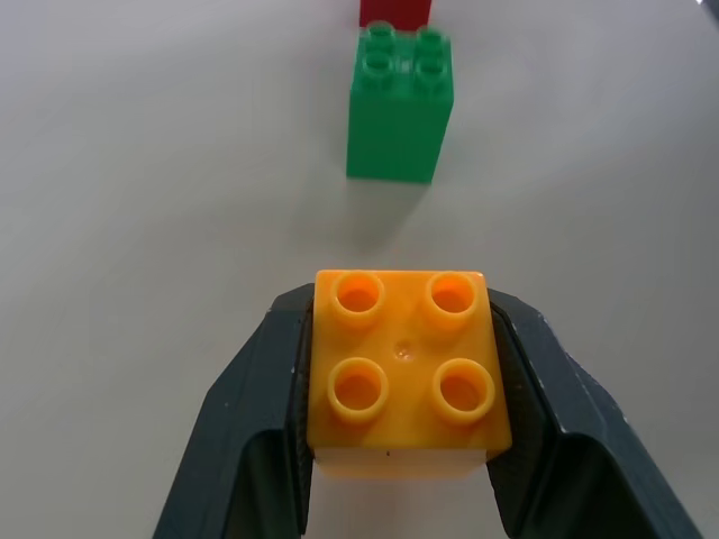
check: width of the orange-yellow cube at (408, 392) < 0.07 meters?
Yes.
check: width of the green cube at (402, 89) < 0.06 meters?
Yes.
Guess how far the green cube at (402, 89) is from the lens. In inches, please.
5.1 inches.
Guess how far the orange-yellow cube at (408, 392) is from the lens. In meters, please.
0.074 meters.
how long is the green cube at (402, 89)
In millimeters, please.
47 millimeters.
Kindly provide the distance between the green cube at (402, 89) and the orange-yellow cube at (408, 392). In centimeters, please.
9.3 centimeters.
